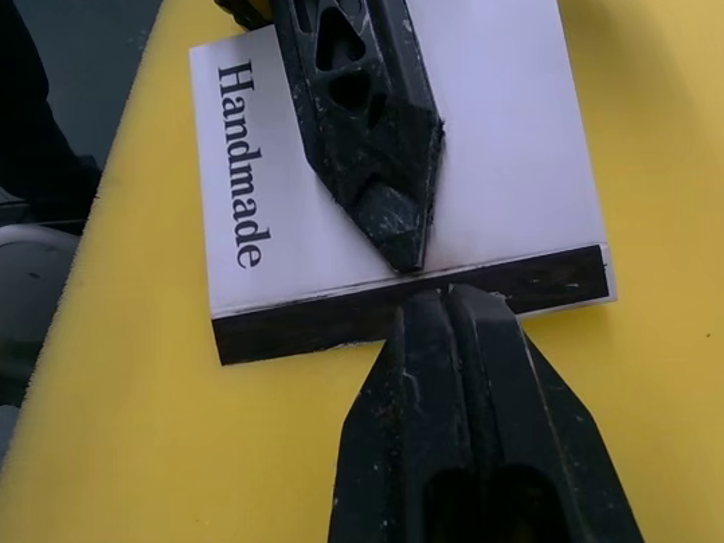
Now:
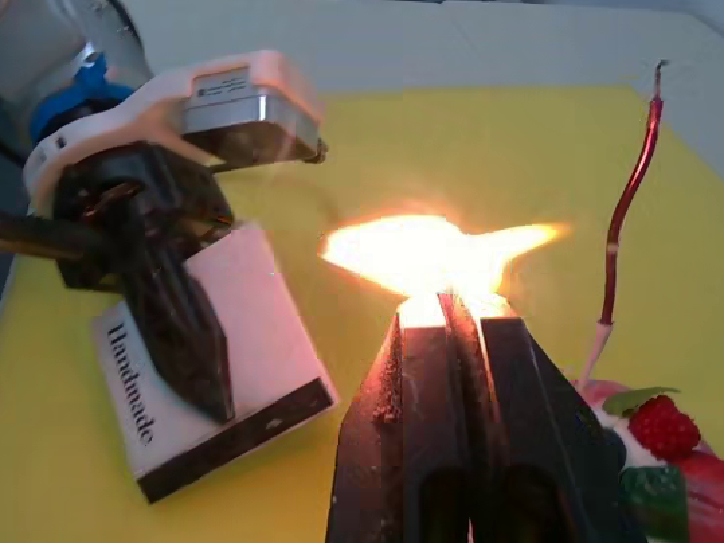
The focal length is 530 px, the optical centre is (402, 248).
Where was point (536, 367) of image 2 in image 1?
on the gripper
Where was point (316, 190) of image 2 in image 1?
out of view
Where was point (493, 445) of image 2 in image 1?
on the gripper
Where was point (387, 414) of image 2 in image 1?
on the gripper
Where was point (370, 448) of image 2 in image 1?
on the gripper
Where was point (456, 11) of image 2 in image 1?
out of view
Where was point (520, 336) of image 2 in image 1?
on the gripper
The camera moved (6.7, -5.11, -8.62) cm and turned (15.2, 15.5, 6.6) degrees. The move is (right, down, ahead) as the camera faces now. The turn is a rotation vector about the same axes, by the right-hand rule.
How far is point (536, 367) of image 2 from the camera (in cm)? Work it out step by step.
Match in image 1: it moves with the camera, so can't triangulate
Depth by eye ≈ 7.2 cm
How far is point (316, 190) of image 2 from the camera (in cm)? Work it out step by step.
Match in image 1: out of view, so can't triangulate
Depth by eye ≈ 33.3 cm
